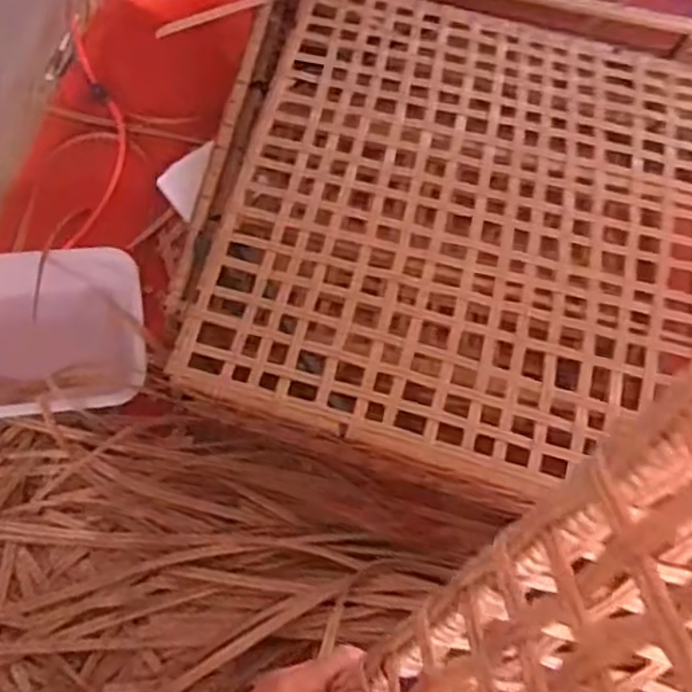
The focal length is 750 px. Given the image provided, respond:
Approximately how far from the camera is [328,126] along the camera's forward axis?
0.90 meters

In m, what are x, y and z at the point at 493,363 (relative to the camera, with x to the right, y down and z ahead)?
(0.148, 0.013, 0.833)

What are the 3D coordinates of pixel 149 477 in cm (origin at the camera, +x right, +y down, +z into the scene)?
(-22.5, 14.4, 84.1)

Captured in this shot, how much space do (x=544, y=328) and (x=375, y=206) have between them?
0.742ft

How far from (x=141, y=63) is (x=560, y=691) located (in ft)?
3.07

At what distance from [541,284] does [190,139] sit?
499 millimetres

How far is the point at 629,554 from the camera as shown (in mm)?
306

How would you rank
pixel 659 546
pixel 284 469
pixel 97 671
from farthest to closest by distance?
pixel 284 469 > pixel 97 671 > pixel 659 546

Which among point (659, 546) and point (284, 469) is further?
point (284, 469)

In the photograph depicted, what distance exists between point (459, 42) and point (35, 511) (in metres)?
0.77

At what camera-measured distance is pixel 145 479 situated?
0.84 m

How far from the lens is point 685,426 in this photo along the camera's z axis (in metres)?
0.30

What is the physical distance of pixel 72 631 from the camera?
772mm

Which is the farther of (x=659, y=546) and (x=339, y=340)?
(x=339, y=340)

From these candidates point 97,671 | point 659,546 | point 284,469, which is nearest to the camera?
point 659,546

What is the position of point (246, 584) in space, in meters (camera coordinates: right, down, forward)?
(-0.112, 0.249, 0.828)

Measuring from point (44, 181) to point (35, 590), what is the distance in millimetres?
498

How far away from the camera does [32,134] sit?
3.270ft

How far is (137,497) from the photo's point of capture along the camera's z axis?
2.741ft

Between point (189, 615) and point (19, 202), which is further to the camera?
point (19, 202)

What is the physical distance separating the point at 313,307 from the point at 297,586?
0.30 metres

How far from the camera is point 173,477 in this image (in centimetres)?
84.6

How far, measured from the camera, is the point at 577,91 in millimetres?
976
